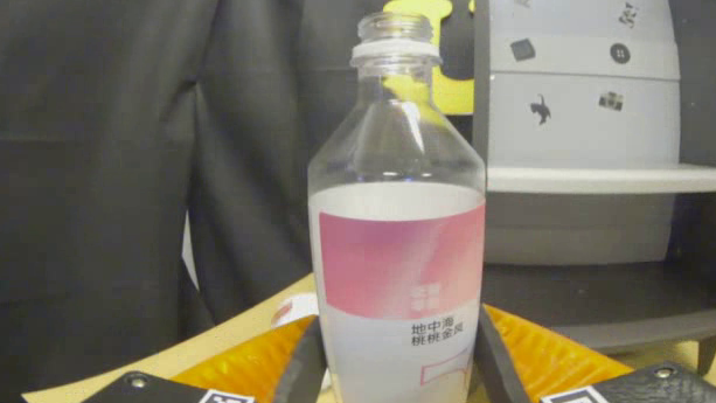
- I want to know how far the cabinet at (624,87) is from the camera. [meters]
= 0.496
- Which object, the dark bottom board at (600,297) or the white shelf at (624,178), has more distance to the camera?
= dark bottom board
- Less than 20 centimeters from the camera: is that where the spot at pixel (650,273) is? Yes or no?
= no
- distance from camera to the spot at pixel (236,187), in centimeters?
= 101.6
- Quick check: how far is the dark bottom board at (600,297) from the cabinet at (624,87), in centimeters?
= 40.4
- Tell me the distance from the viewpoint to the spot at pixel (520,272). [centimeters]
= 55.9
